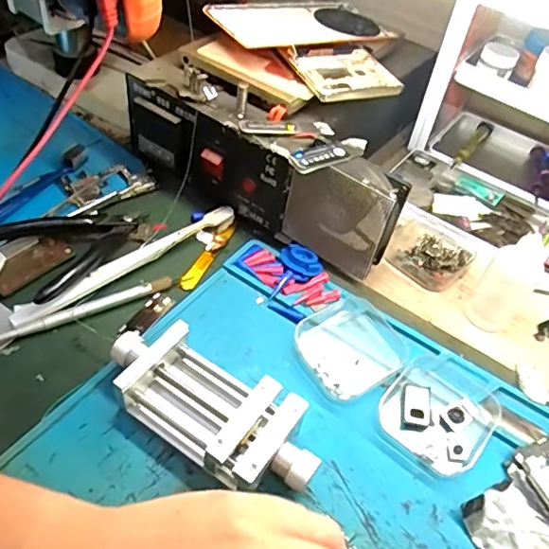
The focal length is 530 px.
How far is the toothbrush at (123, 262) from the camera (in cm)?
39.8
